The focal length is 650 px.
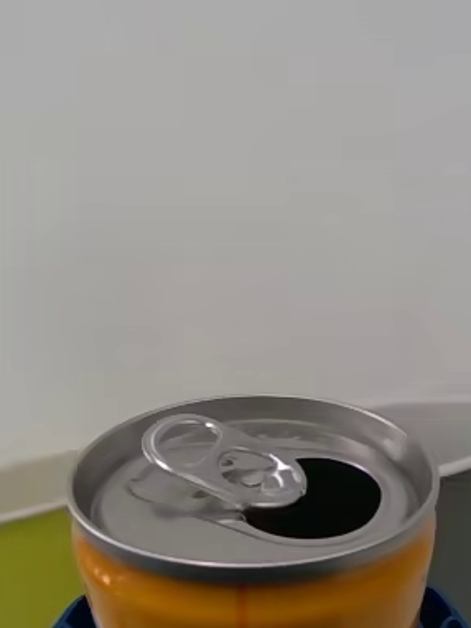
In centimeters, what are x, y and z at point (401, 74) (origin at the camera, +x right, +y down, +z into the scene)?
(11.1, -15.9, 44.3)

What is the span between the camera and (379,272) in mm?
460

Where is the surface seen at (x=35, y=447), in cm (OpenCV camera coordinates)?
(-17.2, 11.5, 55.3)

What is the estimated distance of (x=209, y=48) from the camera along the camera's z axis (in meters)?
0.481

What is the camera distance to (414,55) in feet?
1.441

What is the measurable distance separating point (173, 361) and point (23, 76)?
0.818ft

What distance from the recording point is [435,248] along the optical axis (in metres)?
0.447

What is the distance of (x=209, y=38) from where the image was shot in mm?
480

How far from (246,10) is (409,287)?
22.5 centimetres

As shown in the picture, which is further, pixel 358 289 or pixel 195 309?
pixel 195 309

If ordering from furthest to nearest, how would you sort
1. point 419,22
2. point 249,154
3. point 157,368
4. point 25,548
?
point 157,368 > point 249,154 > point 419,22 > point 25,548

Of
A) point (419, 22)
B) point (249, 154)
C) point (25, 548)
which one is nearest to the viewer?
point (25, 548)

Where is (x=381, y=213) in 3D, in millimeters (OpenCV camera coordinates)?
(102, -70, 456)

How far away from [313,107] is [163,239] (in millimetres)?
147

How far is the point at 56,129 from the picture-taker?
52.1 centimetres

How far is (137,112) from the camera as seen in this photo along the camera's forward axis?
50.3 centimetres

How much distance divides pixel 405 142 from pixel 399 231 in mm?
59

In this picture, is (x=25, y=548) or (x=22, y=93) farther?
(x=22, y=93)

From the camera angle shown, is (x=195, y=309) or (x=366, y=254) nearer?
(x=366, y=254)

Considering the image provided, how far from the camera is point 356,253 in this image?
0.464m

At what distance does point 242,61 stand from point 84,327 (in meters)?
0.236

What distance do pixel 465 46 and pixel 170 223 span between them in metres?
0.237

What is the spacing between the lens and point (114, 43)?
1.642 ft
